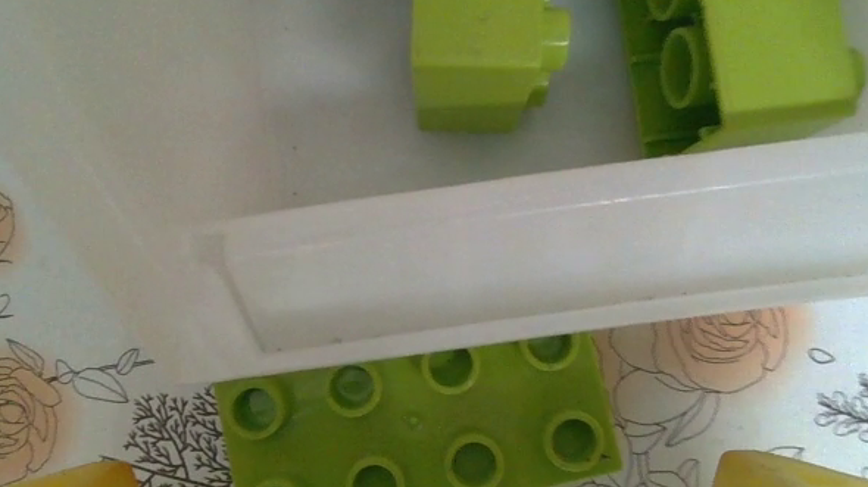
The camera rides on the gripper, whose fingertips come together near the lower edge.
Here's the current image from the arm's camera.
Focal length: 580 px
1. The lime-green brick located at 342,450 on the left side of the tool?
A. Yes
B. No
A
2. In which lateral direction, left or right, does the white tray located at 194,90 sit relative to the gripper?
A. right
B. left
B
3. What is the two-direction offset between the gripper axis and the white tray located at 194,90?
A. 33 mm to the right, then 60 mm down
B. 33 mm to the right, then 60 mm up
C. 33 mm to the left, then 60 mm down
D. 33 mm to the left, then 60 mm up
D
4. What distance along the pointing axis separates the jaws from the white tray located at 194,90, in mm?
16 mm
